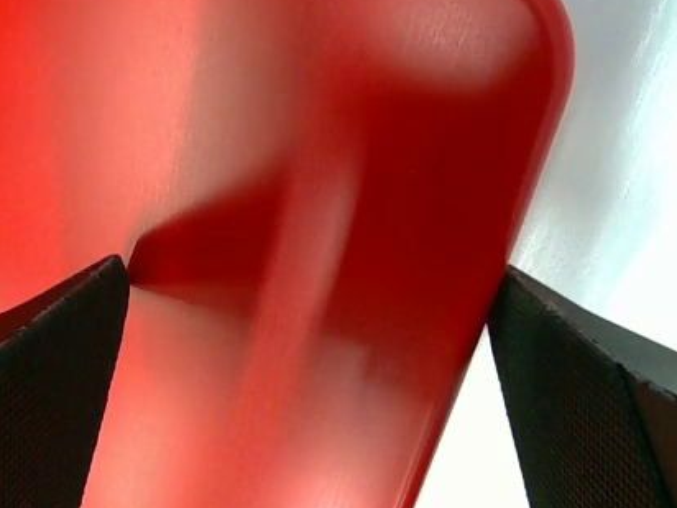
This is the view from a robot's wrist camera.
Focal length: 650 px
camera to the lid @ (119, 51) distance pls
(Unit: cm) Approximately 13.2 cm
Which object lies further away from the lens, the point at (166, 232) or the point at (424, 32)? The point at (166, 232)
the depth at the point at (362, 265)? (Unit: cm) Approximately 13.6 cm
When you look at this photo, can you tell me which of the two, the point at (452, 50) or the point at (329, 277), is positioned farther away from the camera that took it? The point at (329, 277)
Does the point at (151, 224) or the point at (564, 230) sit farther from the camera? The point at (564, 230)
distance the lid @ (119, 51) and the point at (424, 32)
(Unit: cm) Approximately 6.5 cm
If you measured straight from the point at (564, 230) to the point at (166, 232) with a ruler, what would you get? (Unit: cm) Approximately 10.6 cm
